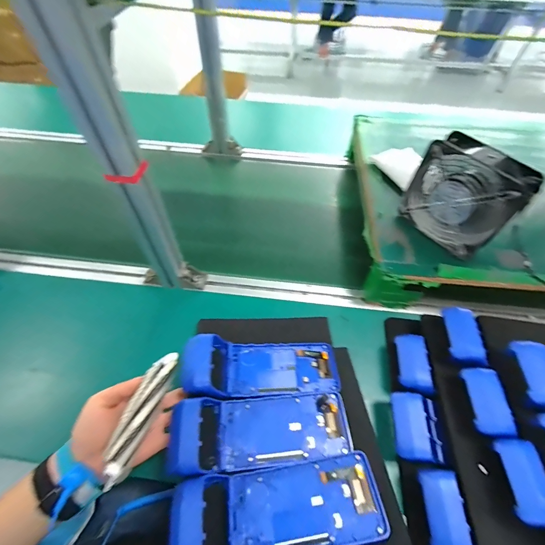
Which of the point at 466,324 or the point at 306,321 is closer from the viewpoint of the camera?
the point at 466,324

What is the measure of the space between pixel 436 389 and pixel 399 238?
0.254m

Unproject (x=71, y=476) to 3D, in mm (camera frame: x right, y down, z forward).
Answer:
(-217, 220, 313)

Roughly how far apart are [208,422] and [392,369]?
0.306 metres

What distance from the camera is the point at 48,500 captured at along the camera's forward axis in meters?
0.312

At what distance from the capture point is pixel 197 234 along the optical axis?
61.4 cm

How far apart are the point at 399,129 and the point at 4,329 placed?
101.8cm

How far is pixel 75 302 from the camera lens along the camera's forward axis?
0.604m

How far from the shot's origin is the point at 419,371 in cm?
42.4

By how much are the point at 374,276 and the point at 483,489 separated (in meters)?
0.317

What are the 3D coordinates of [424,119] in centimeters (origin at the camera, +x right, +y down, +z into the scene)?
(56.8, -57.1, 108.5)

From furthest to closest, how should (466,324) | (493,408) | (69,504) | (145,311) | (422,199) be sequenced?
(145,311), (422,199), (466,324), (493,408), (69,504)

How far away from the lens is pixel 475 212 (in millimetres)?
432

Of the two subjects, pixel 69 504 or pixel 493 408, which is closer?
pixel 69 504

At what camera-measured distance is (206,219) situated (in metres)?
0.644

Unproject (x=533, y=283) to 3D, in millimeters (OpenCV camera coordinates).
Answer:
(422, 17, 469)

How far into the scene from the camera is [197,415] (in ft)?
1.157

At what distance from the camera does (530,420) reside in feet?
1.207

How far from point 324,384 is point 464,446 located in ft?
0.648

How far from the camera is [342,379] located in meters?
0.452

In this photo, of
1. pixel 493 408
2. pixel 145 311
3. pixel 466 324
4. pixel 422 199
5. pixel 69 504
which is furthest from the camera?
pixel 145 311

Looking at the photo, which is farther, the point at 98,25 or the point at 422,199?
the point at 422,199

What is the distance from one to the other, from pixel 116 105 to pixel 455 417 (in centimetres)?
58.4
